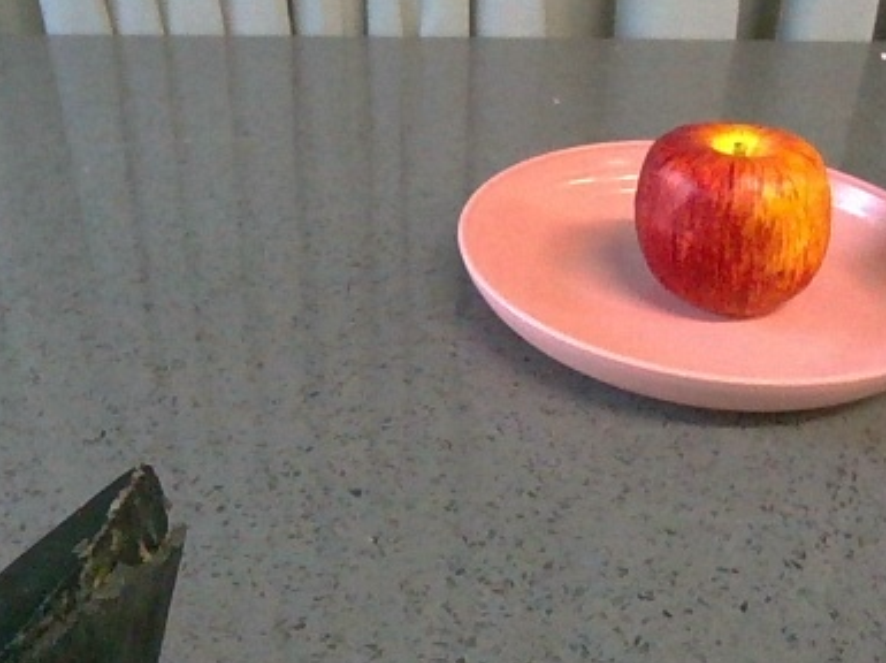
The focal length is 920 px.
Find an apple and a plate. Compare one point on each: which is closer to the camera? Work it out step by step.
Apple: at (730, 217), depth ≈ 31.2 cm
Plate: at (569, 261), depth ≈ 38.2 cm
Depths: 31.2 < 38.2
Answer: apple
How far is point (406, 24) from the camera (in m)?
0.718
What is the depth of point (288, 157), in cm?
49.7
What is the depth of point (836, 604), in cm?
23.5
